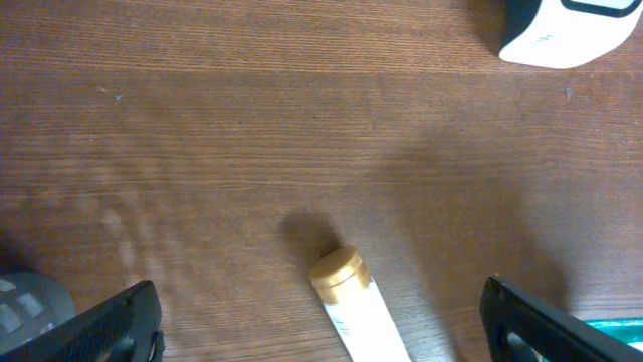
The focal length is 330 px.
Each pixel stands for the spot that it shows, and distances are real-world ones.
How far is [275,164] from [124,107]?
0.455ft

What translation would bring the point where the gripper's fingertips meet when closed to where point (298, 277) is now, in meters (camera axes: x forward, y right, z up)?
(0.211, -0.022, -0.055)

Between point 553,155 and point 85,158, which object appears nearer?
point 85,158

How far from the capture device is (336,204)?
0.31 metres

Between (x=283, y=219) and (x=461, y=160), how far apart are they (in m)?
0.18

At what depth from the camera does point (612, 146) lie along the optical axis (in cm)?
34.7

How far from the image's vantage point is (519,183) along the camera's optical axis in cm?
33.3

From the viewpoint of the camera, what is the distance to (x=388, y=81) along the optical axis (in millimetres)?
310

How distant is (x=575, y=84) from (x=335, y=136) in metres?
0.26

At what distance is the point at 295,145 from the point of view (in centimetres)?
30.1

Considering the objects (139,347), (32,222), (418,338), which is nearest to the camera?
(139,347)

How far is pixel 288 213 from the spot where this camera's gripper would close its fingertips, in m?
0.21

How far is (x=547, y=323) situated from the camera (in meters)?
0.07

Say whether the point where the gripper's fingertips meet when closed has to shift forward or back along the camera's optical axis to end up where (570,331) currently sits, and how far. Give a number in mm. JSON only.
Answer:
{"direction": "back", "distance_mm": 28}

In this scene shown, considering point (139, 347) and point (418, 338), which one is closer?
point (139, 347)

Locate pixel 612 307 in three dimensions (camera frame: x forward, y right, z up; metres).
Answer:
(0.355, 0.318, -0.138)

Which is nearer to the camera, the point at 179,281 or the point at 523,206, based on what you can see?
the point at 179,281

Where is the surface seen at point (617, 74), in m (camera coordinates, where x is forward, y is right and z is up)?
(0.344, 0.313, 0.114)

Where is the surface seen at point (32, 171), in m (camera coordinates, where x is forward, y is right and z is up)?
(0.271, -0.244, 0.009)

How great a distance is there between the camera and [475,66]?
321mm

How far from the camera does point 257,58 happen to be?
0.960 feet

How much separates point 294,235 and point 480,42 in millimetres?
263

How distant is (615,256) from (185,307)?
44.9 cm

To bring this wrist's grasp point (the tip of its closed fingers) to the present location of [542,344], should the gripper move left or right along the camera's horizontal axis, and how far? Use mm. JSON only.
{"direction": "right", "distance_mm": 49}

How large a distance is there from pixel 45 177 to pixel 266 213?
18.8 cm

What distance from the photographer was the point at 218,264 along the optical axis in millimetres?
296

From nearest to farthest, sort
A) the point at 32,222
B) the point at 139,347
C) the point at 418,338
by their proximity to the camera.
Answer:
the point at 139,347, the point at 32,222, the point at 418,338
